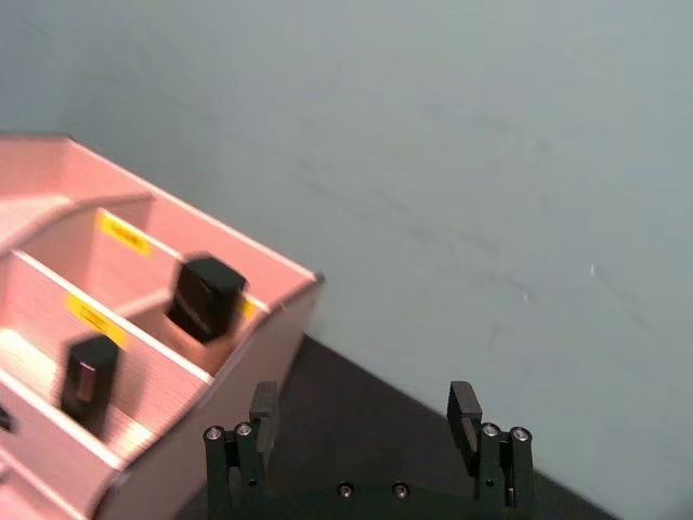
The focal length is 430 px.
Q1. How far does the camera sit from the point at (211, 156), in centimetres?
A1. 50.0 centimetres

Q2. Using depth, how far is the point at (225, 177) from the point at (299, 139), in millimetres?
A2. 106 millimetres

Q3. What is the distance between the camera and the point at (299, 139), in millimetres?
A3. 454 millimetres

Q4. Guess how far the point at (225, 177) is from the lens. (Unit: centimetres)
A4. 49.9 centimetres

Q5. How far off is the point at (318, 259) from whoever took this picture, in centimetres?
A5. 48.0 centimetres

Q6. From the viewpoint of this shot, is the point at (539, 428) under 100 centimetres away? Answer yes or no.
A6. yes

